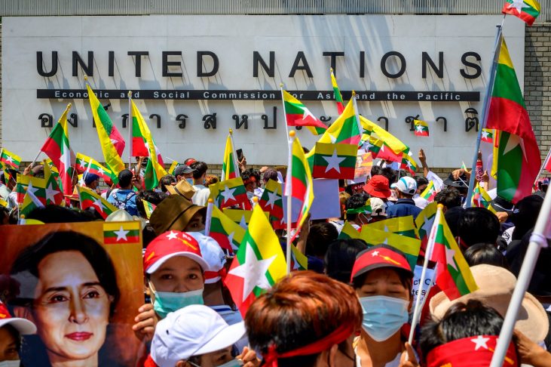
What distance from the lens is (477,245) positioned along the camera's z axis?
5016 millimetres

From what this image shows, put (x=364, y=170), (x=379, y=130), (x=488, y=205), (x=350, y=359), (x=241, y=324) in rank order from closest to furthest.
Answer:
(x=350, y=359) < (x=241, y=324) < (x=488, y=205) < (x=364, y=170) < (x=379, y=130)

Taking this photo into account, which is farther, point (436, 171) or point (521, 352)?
point (436, 171)

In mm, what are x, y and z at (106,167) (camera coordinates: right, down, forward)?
(-3810, -366, 18807)

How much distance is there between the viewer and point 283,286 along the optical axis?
109 inches

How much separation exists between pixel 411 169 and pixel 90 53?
922cm

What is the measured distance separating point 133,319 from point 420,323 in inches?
55.5

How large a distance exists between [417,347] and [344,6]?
16291 millimetres

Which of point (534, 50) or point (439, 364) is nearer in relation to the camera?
point (439, 364)

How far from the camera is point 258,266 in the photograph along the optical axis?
4136mm

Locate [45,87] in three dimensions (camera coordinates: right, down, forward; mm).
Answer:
(-5378, -2248, 19503)

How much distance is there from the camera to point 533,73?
18.9 m

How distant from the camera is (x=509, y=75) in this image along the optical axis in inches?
288

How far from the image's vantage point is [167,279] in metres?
4.34

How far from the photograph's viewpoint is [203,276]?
15.5 feet

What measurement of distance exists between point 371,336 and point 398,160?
33.1ft

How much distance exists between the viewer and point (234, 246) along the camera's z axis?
5.59 m

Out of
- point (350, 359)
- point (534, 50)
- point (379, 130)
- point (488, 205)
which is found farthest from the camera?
point (534, 50)

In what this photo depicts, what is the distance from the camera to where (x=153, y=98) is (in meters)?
19.2

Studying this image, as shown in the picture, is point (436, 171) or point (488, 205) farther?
point (436, 171)

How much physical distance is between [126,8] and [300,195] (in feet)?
51.1

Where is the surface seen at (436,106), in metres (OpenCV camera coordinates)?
(3.63, -1.73, 18.84)

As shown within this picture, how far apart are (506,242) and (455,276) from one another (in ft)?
11.6
